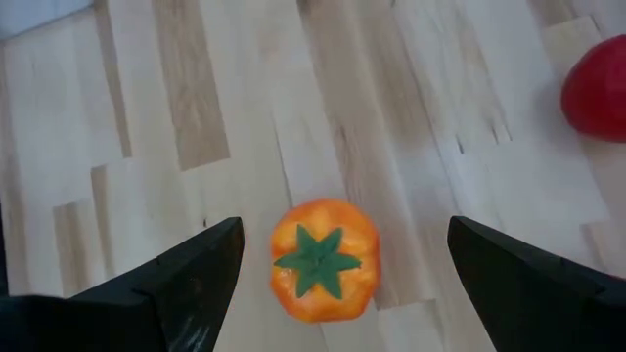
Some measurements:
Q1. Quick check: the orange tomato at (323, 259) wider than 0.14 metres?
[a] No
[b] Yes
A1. [a] No

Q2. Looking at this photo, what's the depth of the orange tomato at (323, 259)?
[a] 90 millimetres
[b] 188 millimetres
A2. [b] 188 millimetres

